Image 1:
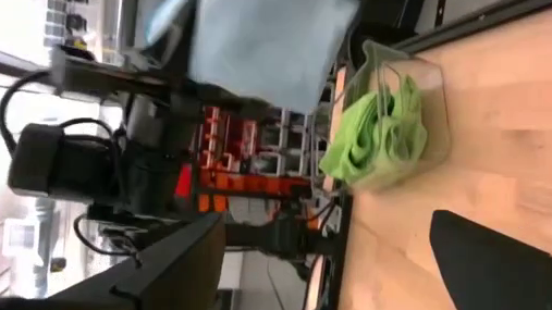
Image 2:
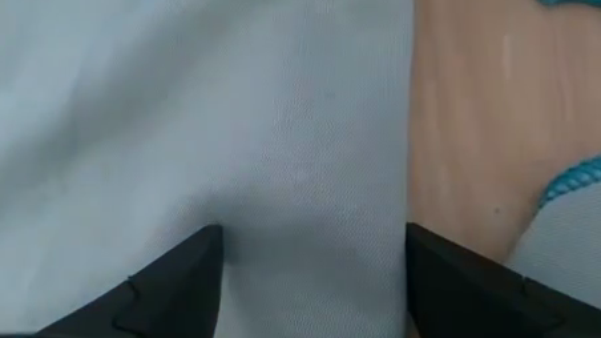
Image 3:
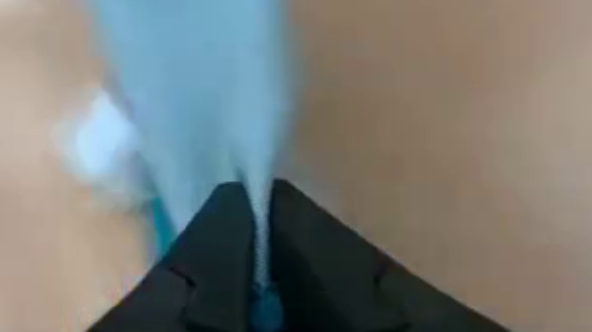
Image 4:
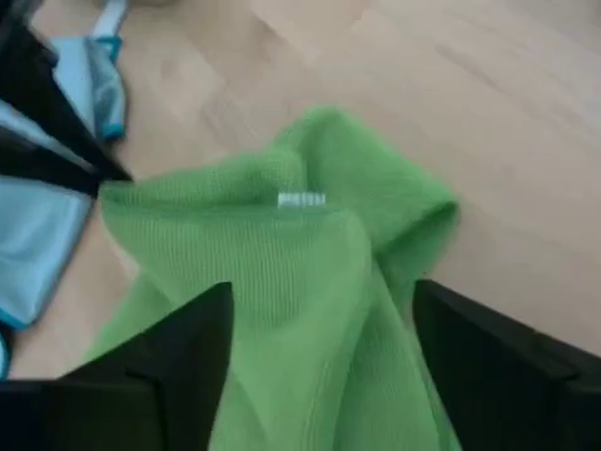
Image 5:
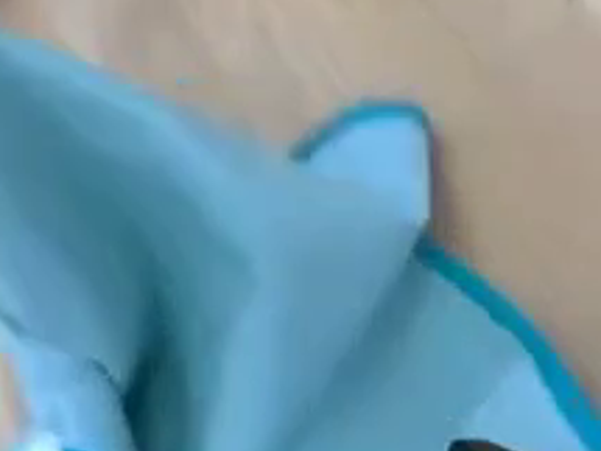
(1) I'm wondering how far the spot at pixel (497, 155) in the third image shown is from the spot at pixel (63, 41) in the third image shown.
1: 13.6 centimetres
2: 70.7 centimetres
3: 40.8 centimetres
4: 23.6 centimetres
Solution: 4
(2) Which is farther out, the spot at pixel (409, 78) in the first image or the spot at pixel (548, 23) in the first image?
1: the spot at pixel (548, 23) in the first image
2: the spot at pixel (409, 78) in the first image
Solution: 2
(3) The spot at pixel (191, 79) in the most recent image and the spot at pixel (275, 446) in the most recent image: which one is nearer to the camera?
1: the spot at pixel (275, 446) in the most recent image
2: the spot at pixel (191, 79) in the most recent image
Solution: 1
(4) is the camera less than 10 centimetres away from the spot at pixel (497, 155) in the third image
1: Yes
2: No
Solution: 2
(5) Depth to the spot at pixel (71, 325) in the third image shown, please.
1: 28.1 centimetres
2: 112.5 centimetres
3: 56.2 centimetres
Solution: 1
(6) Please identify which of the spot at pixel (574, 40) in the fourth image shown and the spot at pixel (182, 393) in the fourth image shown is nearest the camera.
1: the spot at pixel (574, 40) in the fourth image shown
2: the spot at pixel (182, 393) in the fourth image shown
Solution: 2
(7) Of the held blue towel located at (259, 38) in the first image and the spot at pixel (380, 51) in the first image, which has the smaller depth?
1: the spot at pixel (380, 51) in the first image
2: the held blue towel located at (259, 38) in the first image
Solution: 2
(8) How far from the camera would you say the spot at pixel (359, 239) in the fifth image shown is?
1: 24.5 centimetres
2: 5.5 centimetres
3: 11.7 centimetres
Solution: 1
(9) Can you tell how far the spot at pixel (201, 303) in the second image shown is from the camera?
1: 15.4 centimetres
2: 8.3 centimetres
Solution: 2
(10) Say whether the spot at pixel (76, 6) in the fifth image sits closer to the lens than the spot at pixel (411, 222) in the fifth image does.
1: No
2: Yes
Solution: 1
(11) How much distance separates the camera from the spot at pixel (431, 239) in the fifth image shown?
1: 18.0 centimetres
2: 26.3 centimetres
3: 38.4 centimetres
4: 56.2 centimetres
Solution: 2
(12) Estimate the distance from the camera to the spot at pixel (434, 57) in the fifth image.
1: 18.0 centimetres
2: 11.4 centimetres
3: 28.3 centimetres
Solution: 3
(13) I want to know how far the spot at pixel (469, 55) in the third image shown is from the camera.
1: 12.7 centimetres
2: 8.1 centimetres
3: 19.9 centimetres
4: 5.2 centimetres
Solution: 3
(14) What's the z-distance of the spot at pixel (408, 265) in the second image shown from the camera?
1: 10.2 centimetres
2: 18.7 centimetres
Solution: 1
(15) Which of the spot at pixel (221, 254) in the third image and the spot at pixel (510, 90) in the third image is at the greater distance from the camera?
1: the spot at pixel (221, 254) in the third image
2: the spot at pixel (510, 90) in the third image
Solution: 2
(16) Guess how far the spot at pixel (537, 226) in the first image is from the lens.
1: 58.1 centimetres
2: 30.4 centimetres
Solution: 2
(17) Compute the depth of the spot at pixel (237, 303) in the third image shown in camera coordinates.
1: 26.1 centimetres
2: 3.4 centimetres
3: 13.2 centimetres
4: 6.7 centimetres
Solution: 4
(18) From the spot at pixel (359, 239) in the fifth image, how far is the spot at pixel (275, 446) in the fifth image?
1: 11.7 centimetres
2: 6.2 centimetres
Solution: 2
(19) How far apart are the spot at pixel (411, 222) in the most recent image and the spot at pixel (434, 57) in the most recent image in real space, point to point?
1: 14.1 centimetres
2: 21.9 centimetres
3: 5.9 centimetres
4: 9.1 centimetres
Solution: 3
